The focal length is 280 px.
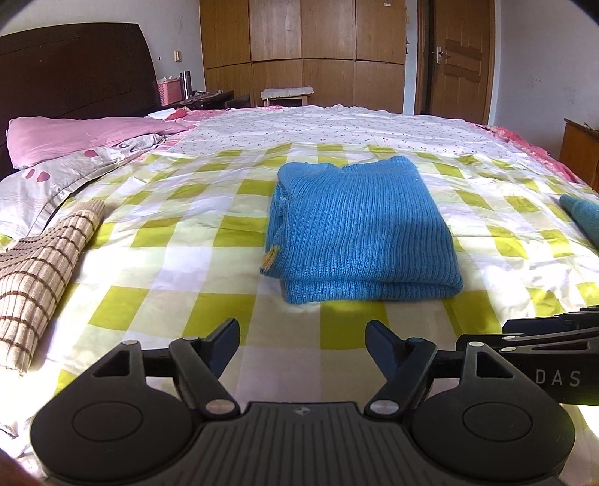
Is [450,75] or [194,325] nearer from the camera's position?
[194,325]

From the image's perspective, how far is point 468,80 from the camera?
6.814 ft

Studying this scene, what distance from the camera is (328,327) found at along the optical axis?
0.22m

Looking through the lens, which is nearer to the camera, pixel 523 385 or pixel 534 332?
pixel 523 385

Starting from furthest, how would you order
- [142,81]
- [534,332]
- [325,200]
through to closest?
[142,81] > [325,200] > [534,332]

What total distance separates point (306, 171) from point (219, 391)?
294 millimetres

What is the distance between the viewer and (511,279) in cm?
24.4

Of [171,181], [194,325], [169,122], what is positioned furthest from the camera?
[169,122]

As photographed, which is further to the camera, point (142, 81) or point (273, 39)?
point (273, 39)

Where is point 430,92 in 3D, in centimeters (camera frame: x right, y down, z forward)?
(132.1, -171.8, 226.8)

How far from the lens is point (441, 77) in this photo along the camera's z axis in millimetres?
2065

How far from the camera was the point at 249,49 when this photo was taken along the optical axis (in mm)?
1799

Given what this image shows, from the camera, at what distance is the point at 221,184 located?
1.339 feet

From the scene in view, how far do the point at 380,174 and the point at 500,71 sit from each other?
3.33 metres

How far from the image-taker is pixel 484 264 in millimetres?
260

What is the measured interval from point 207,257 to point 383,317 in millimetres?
184

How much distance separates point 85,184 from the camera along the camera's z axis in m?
0.50

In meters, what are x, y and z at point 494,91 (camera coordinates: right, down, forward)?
(2.163, -1.900, 2.142)

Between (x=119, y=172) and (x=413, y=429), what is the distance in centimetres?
72.4

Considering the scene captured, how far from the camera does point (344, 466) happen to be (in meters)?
0.04

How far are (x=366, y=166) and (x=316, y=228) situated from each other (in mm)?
192

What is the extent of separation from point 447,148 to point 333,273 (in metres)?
0.62

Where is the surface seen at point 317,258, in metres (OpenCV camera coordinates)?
(0.013, -0.002, 0.230)
